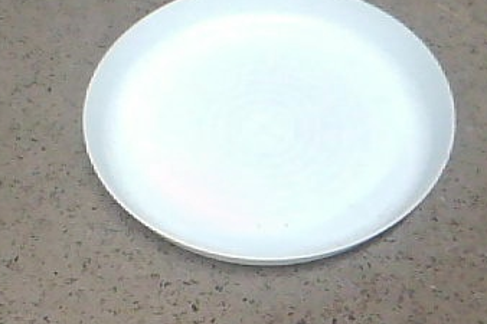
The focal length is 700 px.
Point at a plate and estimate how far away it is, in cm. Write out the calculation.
Location: (268, 123)
Endpoints: (84, 123), (454, 123)
Size in pixels = 454 - 84 = 370 px
True size ≈ 18.2 cm
Distance from the camera = focal length · true size / size in pixels = 700 · 18.2 / 370 = 34.4 cm
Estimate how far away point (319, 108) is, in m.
0.371
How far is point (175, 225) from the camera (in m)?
0.332
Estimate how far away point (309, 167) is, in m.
0.352
